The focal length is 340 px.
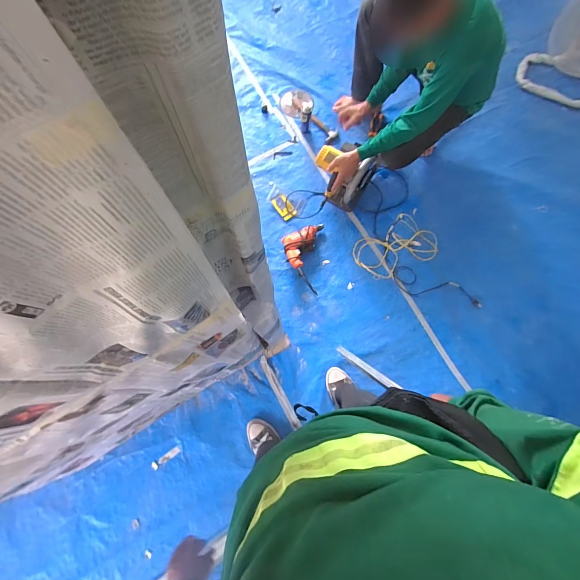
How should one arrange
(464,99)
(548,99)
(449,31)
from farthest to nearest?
(548,99), (464,99), (449,31)

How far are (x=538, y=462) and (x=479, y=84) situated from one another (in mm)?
1300

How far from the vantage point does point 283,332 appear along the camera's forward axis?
1410 mm

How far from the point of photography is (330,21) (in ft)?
5.885

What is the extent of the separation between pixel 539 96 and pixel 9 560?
2.977m

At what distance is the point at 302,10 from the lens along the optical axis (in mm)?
1810

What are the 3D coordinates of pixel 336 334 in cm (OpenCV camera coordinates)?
(19.4, 18.4, 142.6)

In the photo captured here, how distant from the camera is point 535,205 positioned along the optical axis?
1.574 m

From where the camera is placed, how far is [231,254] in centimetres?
53.4

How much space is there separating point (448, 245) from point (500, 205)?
326 millimetres

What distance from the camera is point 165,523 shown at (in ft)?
4.031

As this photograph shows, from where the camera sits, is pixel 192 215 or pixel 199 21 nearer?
pixel 199 21

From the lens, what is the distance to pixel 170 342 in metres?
0.566

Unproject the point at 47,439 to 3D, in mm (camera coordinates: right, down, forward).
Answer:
(-454, 280, 643)

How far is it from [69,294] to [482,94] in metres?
1.550

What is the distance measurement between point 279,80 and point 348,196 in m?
0.767

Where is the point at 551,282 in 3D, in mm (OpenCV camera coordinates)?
(1153, -35, 1513)

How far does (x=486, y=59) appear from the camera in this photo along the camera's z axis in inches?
43.10

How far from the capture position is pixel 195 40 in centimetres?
20.7

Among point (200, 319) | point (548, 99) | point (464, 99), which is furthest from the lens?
point (548, 99)

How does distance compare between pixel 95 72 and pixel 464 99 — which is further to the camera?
pixel 464 99

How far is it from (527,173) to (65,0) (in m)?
1.911

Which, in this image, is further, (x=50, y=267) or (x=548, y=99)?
(x=548, y=99)
